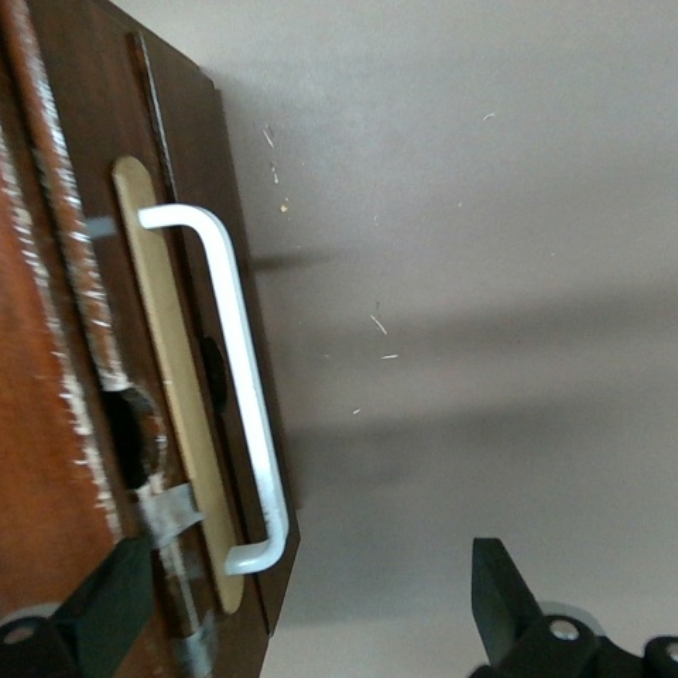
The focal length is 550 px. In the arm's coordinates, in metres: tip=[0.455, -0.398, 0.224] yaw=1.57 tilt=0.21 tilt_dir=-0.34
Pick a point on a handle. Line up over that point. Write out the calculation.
Handle: pixel (239, 383)
Going straight down, the gripper lands at: (353, 342)
Offset right in the image ≈ -0.042 m
Offset up in the image ≈ 0.023 m, after correcting for the viewing angle (in raw pixels, the point is below the landing spot)
Image right, in the arm's axes = (cos(yaw), sin(yaw)) = (cos(1.57), sin(1.57)) = (0.001, 1.000)
Image up, in the arm's axes = (-sin(yaw), cos(yaw)) = (-1.000, 0.001)
Move = offset right * image right + offset up * image up = -0.042 * (0.001, 1.000) + 0.023 * (-1.000, 0.001) = (-0.023, -0.042) m
Target = tip + move = (0.455, -0.398) + (-0.023, -0.042) = (0.432, -0.440) m
Length of the move = sqrt((-0.023)^2 + (-0.042)^2) = 0.048 m
Lined up before the move (within 0.02 m)? 0.048 >= 0.02, so no
